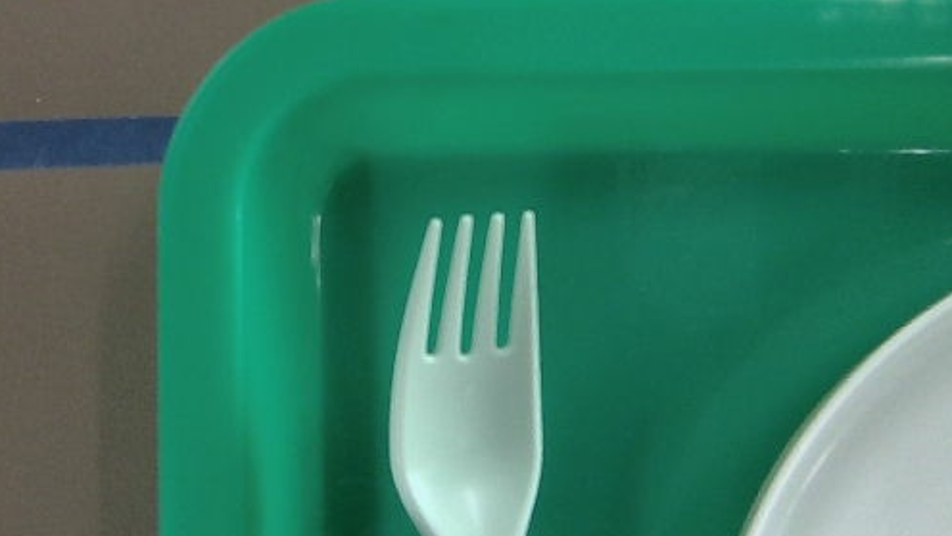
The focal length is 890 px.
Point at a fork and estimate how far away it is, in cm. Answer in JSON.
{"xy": [465, 408], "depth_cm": 14.8}
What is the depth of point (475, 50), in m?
0.149
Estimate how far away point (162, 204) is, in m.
0.147
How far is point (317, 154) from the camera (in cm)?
16.7
